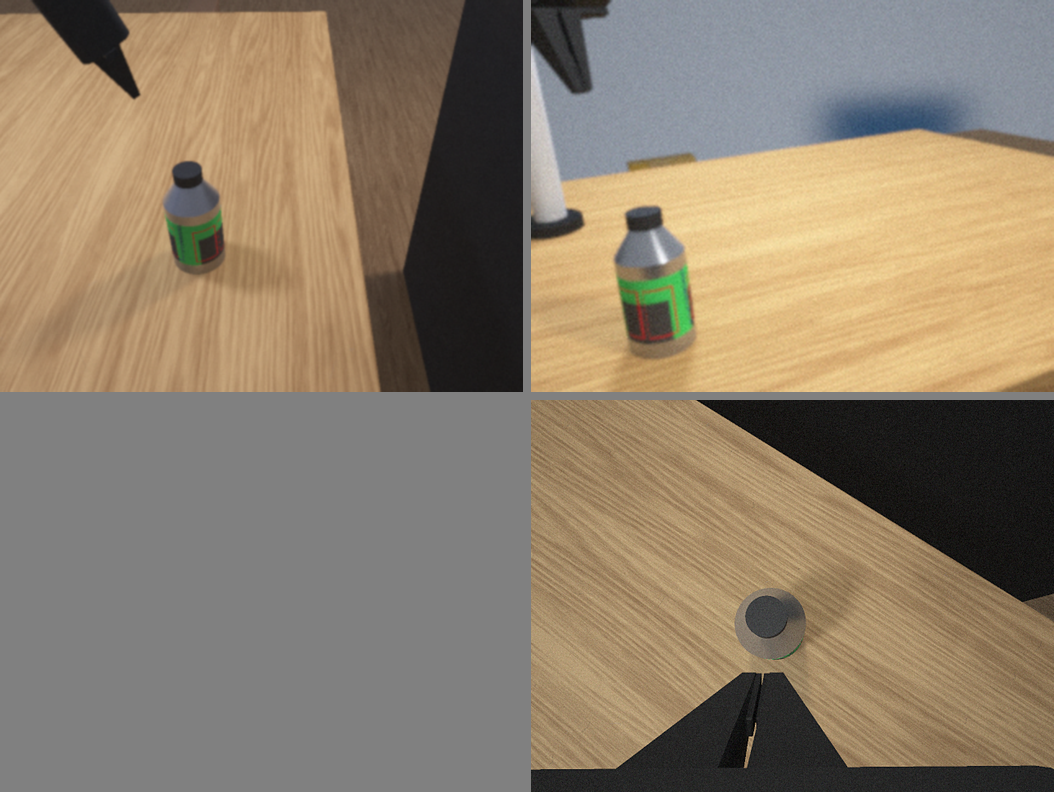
Is the bottle at (770, 624) nearer the camera than pixel (937, 661) is?
yes
Compute the depth of pixel (596, 739) in camera coordinates. Use centimetres. A rough figure will do. Just the number.
32
Can you tell how far pixel (741, 627) is from the camera (centimetres)? A rough figure will do. Just the number.
25
quick q: pixel (696, 666) under 80 cm from the cam?
yes
